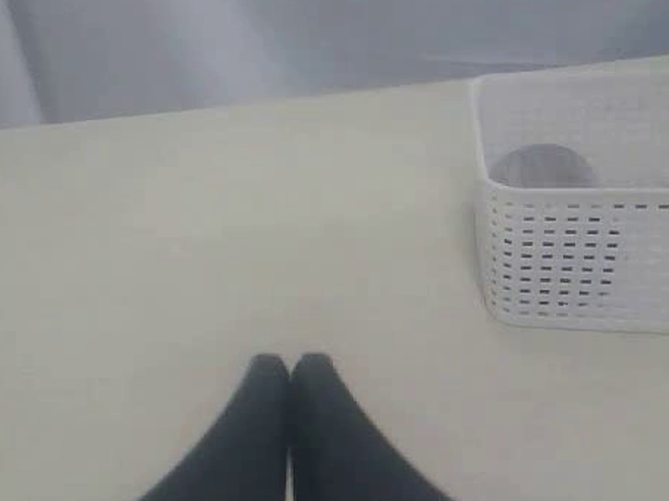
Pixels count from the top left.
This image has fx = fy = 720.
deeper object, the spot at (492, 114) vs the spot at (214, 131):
the spot at (214, 131)
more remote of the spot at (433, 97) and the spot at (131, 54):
the spot at (131, 54)
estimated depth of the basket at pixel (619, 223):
0.356 metres
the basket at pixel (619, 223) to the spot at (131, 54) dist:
0.636 metres
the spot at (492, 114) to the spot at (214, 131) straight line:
0.264 metres
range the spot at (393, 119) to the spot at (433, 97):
0.058 metres
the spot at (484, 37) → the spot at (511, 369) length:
0.661 metres
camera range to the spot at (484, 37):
0.937 metres
